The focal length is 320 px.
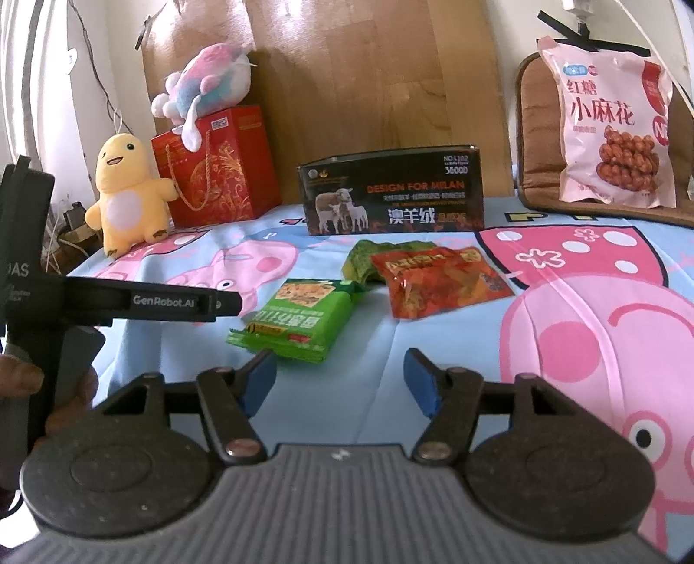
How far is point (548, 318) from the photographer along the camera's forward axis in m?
0.17

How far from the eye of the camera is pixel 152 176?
510 millimetres

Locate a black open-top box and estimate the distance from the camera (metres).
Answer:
[393,193], 0.327 metres

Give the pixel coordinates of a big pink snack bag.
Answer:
(615, 125)

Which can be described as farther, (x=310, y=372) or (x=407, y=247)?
(x=407, y=247)

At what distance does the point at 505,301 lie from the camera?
0.644ft

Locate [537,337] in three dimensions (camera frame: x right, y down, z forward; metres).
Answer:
(0.113, 0.033, 0.159)

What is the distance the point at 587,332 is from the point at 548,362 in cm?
4.0

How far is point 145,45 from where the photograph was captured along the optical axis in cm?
54.1

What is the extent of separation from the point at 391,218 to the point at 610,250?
0.762ft

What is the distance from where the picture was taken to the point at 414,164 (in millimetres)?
306

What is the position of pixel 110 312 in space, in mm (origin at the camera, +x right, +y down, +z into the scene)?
(-114, 16, 131)

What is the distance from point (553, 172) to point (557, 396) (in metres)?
0.49

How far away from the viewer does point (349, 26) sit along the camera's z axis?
410mm

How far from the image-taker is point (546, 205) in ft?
1.13

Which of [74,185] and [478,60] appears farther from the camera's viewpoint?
[74,185]

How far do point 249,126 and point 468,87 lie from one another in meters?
0.37

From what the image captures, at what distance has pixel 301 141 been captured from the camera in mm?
554

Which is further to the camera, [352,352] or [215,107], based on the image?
[215,107]
